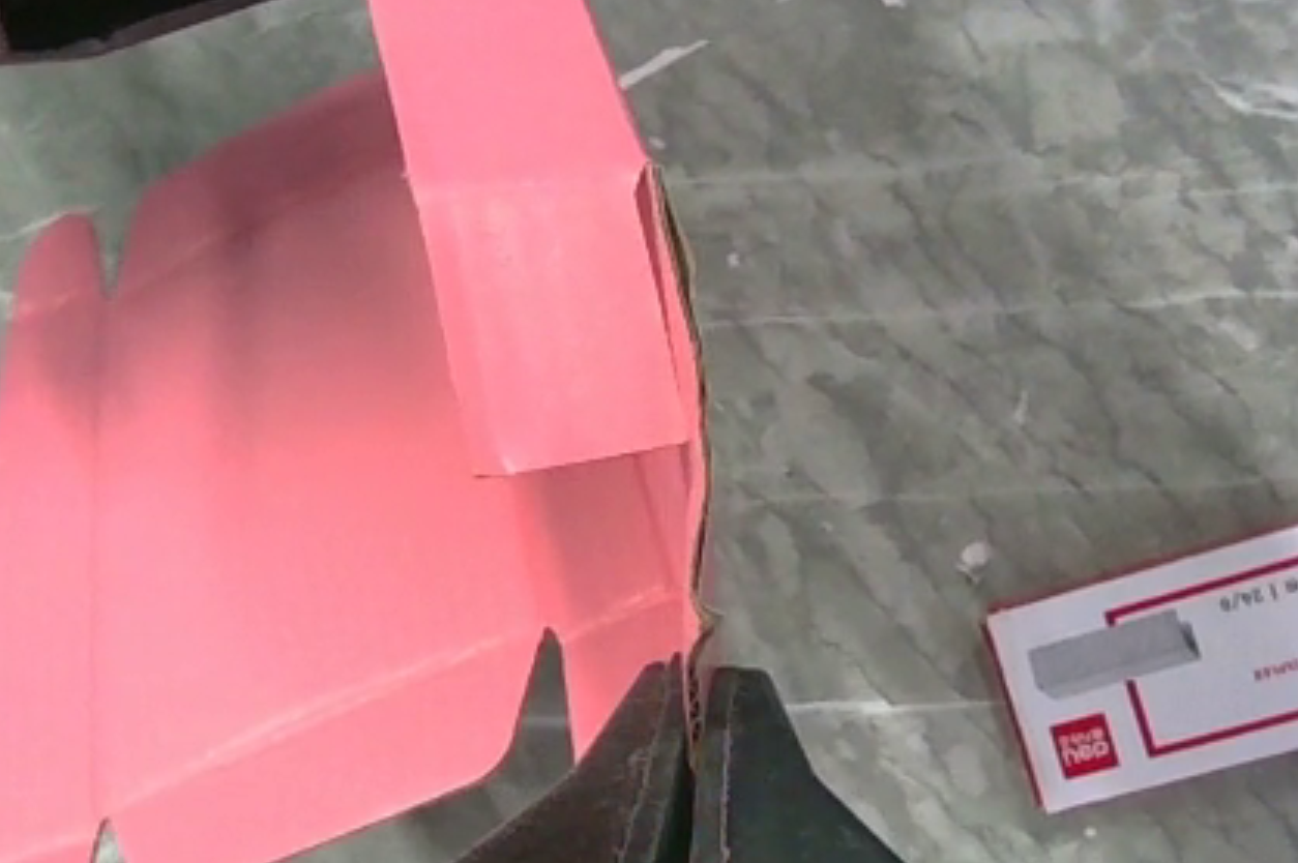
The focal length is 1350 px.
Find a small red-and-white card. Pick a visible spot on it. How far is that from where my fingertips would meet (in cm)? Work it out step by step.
Where the fingertips would meet: at (711, 697), depth ~ 14.9 cm
Small red-and-white card: at (1218, 659), depth ~ 23.3 cm
Ahead = object depth - fingertip depth = 23.3 - 14.9 = 8.4 cm
Right of the fingertips ~ 8.5 cm
Down from the fingertips ~ 0.4 cm
Straight-line distance = sqrt(ahead**2 + right**2 + down**2) = sqrt(8.4**2 + 8.5**2 + 0.4**2) = 12.0 cm
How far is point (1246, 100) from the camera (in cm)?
24.7
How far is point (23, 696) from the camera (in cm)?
22.8
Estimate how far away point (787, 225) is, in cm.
26.6
